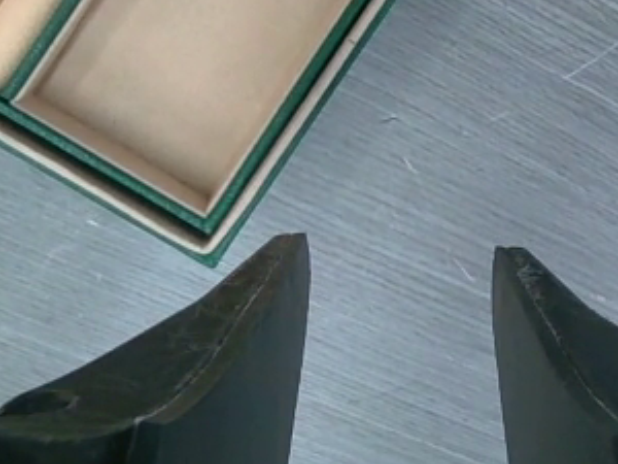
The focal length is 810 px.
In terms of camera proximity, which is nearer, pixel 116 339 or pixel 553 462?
pixel 553 462

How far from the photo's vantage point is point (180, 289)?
0.31m

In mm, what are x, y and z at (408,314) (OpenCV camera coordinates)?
(39, 32, 316)

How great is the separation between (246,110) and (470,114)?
93 millimetres

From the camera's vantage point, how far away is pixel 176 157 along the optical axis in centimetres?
25.1

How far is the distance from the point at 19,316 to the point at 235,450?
9.08 inches

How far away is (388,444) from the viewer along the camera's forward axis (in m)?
0.33

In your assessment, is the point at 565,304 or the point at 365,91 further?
the point at 365,91

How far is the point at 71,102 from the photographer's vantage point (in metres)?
0.24

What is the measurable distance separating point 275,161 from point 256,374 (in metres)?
0.13

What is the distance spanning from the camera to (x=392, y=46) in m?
0.29

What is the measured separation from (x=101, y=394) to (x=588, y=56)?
26.0 cm

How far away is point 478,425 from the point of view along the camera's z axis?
330mm

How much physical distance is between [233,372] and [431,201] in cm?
22.1

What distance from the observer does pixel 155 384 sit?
0.09 metres

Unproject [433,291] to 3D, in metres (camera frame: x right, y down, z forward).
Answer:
(0.049, 0.023, 0.314)

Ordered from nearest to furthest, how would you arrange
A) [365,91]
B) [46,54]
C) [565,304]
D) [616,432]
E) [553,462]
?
[616,432]
[553,462]
[565,304]
[46,54]
[365,91]

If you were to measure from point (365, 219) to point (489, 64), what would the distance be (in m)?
0.07

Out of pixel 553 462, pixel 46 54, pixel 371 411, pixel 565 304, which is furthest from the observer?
pixel 371 411

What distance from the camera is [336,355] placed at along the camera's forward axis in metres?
0.32

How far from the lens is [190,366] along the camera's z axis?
9.1 cm

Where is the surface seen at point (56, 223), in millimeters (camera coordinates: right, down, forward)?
(-88, -3, 297)

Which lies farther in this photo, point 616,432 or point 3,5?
point 3,5
